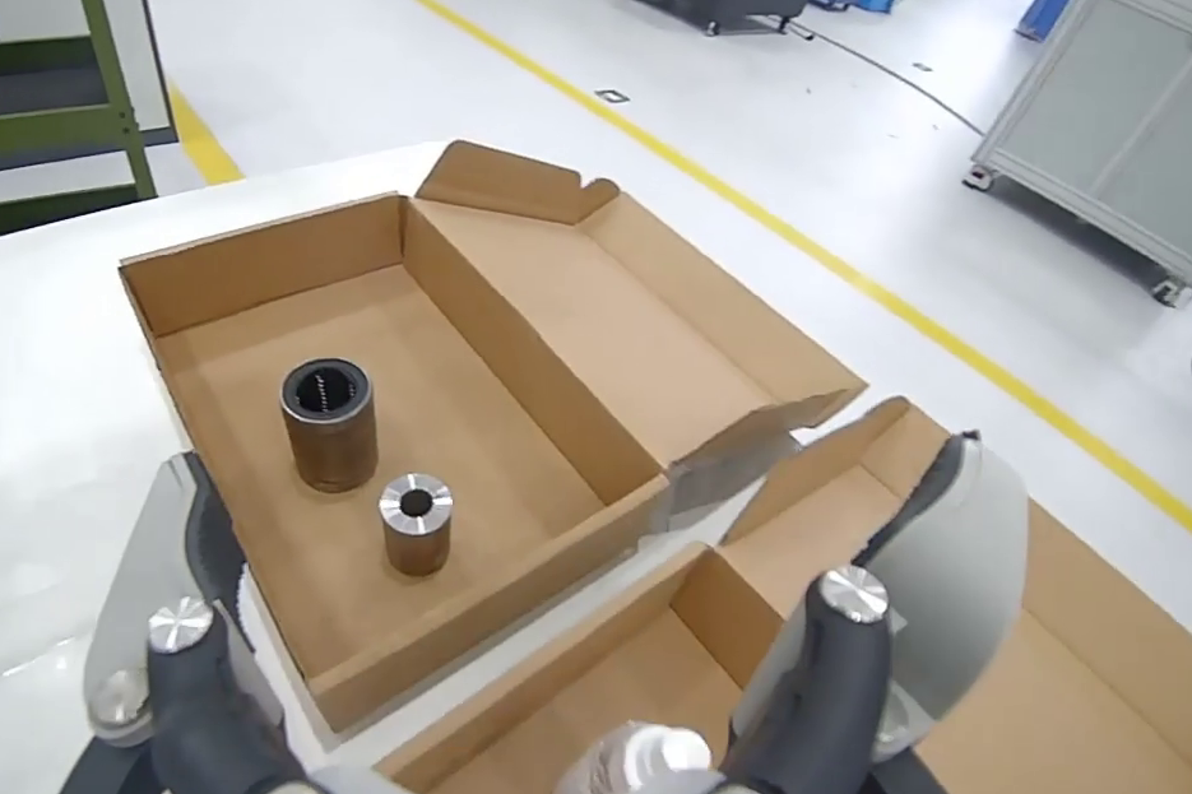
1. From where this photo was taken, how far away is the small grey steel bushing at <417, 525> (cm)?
About 31.9 centimetres
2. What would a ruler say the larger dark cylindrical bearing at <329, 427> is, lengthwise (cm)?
About 8.1 centimetres
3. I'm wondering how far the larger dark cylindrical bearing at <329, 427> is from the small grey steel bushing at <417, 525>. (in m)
About 0.073 metres
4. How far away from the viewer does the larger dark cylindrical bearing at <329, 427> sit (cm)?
About 33.1 centimetres
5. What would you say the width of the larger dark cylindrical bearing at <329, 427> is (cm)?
About 4.7 centimetres
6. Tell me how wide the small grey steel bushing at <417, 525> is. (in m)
About 0.035 metres
